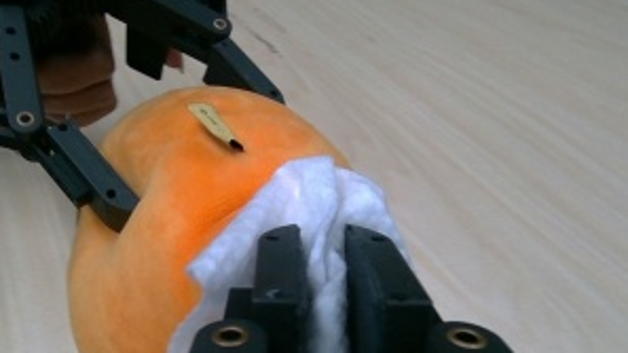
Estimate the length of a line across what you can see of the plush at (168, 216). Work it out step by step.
Real size ≈ 8.6 cm
Edges: (73, 326), (270, 102)
Size in the image = √((270 - 73)² + (326 - 102)²) = 298 px
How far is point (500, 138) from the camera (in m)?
0.303
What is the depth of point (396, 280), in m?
0.077
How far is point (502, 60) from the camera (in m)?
0.368
